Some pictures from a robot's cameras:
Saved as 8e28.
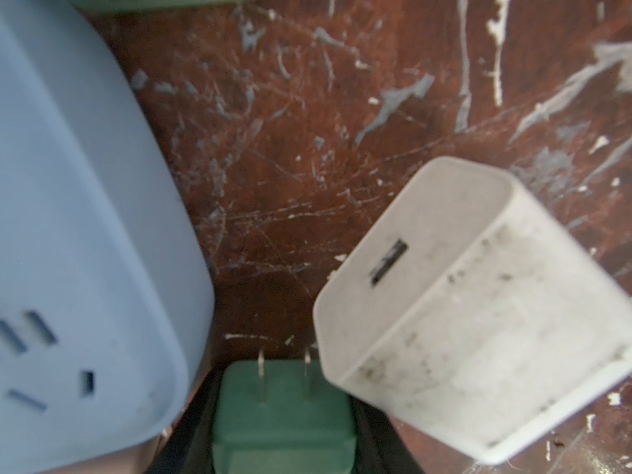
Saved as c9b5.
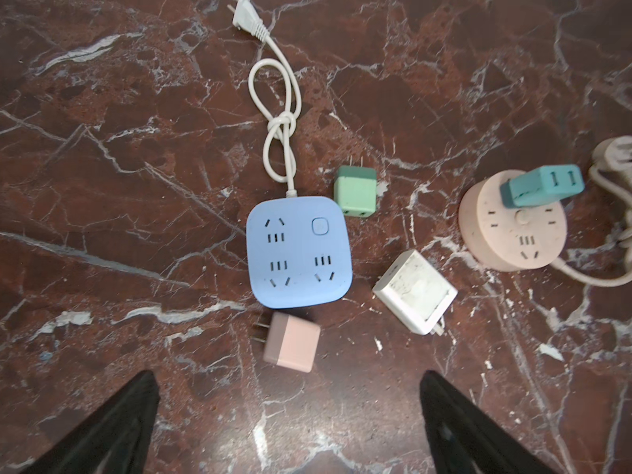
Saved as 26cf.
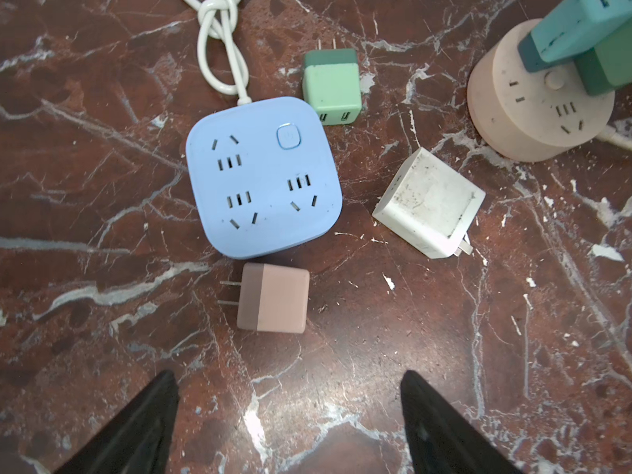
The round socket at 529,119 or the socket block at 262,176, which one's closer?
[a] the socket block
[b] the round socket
a
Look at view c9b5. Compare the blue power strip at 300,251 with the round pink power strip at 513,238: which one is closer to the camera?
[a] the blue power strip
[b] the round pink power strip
a
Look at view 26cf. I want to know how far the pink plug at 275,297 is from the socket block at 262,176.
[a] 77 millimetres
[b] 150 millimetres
a
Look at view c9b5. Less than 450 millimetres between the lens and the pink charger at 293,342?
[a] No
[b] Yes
b
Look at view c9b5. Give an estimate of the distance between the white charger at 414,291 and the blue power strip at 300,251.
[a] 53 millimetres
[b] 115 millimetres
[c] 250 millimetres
b
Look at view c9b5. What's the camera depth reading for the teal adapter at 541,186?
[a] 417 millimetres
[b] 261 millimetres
b
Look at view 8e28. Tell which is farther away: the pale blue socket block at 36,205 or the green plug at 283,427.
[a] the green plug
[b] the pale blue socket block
a
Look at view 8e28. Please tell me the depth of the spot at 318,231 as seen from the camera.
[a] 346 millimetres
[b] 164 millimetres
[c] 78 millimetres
c
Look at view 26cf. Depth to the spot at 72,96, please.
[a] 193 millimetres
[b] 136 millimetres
a
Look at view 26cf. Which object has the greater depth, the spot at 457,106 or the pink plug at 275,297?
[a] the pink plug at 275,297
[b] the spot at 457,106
b
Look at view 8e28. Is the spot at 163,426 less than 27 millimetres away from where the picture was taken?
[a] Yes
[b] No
b
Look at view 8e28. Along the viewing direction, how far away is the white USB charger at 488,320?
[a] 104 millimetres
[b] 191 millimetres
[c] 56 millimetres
c
